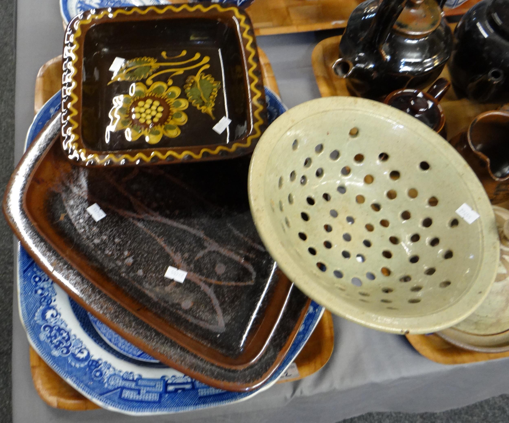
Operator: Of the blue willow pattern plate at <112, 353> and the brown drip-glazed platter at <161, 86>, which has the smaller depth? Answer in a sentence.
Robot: Out of the blue willow pattern plate at <112, 353> and the brown drip-glazed platter at <161, 86>, closest to the camera is the blue willow pattern plate.
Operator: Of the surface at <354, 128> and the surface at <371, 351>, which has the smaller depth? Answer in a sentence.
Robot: Out of the surface at <354, 128> and the surface at <371, 351>, closest to the camera is the surface at <354, 128>.
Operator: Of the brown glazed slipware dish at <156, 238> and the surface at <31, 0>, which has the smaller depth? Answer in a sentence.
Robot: Out of the brown glazed slipware dish at <156, 238> and the surface at <31, 0>, closest to the camera is the brown glazed slipware dish at <156, 238>.
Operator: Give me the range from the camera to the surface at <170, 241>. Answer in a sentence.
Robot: From where the picture was taken, the surface at <170, 241> is about 51.9 centimeters away.
